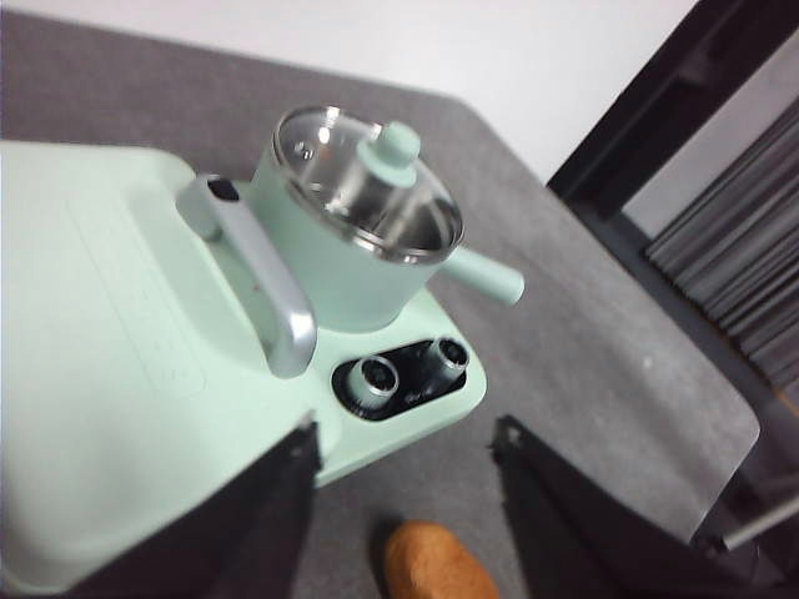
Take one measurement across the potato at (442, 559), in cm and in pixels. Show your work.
True size ≈ 6.1 cm
Endpoints: (383, 559), (476, 559)
Size in the image = 476 − 383 = 93 px
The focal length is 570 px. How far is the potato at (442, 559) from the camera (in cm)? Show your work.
Depth = focal length × true size / size in the image = 570 × 6.1 / 93 = 37.4 cm
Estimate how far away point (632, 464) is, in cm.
60.9
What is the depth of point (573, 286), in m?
0.824
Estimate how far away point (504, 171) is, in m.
0.978
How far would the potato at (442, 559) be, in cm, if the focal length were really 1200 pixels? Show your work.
Depth = focal length × true size / size in the image = 1200 × 6.1 / 93 = 78.7 cm
